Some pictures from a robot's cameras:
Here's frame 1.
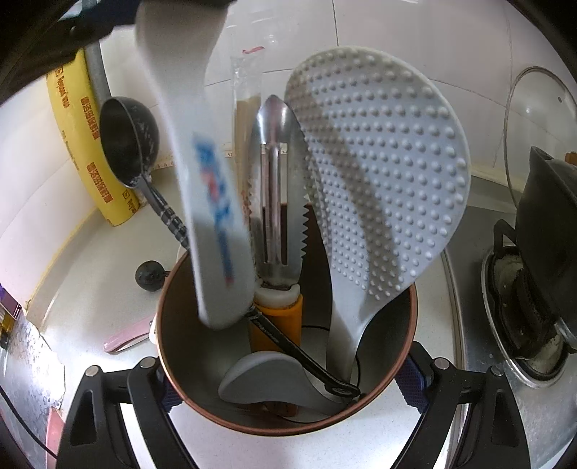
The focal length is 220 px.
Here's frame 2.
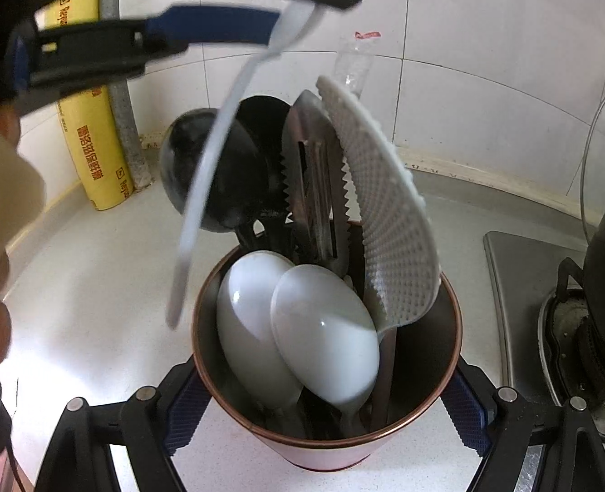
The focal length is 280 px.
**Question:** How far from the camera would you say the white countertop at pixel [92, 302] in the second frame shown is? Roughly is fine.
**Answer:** It's about 249 mm away.

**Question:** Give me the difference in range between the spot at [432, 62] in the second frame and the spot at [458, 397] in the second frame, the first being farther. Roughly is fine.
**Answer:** 185 mm behind.

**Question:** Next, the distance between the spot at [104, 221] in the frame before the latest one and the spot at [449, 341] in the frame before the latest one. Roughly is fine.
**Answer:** It's about 621 mm.

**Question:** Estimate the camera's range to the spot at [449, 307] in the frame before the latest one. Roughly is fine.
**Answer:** About 169 mm from the camera.

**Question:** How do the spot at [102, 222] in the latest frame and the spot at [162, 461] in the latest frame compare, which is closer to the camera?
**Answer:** Should be the spot at [162, 461] in the latest frame.

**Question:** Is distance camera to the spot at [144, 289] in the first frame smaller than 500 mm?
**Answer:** Yes

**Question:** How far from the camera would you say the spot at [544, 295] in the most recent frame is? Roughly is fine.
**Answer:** Somewhere near 208 mm.

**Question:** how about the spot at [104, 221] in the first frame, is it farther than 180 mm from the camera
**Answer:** Yes

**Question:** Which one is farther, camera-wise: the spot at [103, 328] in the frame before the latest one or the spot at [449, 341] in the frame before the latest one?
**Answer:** The spot at [103, 328] in the frame before the latest one is further away.

